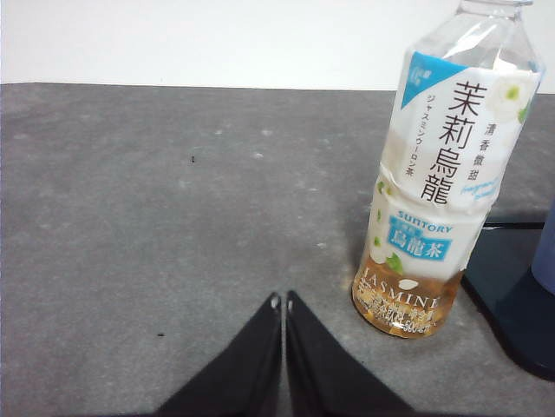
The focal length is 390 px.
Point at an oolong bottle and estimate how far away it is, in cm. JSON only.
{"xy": [471, 76], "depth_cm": 16.9}
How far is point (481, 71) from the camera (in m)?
0.167
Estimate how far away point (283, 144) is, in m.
0.502
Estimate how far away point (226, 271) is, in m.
0.301
